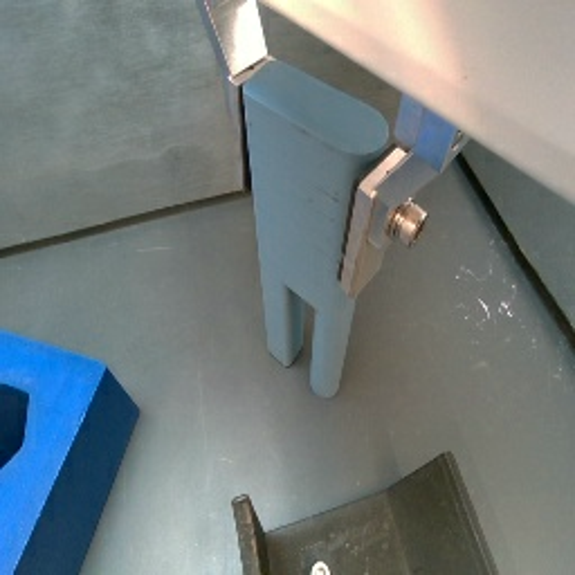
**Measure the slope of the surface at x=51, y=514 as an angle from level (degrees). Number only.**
90

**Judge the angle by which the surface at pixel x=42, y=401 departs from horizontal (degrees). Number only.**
1

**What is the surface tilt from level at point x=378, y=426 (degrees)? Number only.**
0

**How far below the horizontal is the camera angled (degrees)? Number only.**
53

